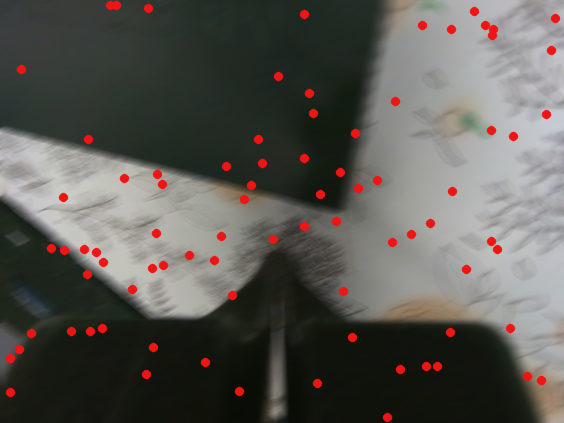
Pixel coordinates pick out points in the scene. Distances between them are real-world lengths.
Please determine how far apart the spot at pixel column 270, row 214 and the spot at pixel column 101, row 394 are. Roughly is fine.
about 0.12 m
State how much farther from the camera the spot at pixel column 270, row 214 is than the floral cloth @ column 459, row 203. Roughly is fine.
about 0.03 m
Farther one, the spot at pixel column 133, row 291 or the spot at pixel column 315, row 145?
the spot at pixel column 133, row 291
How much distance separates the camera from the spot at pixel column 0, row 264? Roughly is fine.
about 0.24 m
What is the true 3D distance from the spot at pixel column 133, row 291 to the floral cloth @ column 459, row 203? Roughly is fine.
about 0.18 m
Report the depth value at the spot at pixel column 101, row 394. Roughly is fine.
about 0.03 m
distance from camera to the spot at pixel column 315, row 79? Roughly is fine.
about 0.09 m
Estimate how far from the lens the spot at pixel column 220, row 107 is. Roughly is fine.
about 0.11 m
